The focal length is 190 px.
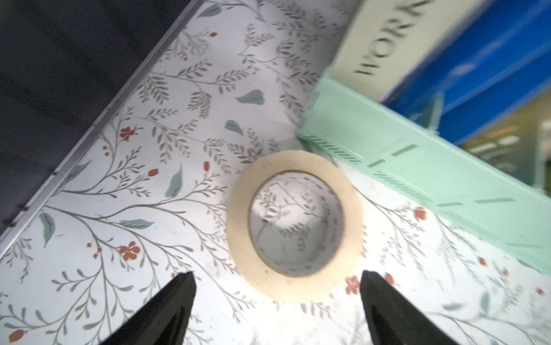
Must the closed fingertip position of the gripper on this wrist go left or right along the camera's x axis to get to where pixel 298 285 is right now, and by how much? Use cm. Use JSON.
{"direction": "right", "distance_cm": 1.8}

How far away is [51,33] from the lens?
6.66 inches

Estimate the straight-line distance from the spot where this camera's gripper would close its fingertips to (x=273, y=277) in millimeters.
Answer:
60

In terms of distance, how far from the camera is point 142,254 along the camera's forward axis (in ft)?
0.565

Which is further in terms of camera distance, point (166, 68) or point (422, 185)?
point (166, 68)

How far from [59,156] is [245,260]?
9.65 inches

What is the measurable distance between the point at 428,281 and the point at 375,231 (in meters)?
0.069

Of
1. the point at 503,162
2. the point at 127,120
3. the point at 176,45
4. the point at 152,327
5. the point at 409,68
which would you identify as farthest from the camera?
the point at 176,45

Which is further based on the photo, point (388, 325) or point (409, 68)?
point (409, 68)

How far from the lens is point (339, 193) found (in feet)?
0.551

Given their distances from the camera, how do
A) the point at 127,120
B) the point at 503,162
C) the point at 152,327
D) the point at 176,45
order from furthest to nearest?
1. the point at 176,45
2. the point at 127,120
3. the point at 503,162
4. the point at 152,327

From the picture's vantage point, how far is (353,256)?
159mm

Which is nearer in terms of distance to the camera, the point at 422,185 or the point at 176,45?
the point at 422,185

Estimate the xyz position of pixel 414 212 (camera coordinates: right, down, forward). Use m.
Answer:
(0.151, 0.041, 0.209)

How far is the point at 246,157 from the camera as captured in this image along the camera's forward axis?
201mm

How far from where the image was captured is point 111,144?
0.189 meters

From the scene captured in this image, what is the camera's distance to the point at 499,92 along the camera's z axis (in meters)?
0.125

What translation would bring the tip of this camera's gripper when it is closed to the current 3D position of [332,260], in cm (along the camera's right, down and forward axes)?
(4.7, 1.7, 6.2)

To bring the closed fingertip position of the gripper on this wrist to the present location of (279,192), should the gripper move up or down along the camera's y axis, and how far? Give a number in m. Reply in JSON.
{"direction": "up", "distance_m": 0.031}

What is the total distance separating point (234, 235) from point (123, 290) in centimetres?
10.9

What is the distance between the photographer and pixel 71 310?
158 millimetres

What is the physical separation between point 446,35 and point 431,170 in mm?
98

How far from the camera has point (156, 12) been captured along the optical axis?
0.811 ft

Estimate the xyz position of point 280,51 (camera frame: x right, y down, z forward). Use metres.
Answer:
(0.007, -0.136, 0.233)

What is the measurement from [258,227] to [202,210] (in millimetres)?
56

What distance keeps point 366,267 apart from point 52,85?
0.349 m

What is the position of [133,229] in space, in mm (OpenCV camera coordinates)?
(-129, 49, 176)
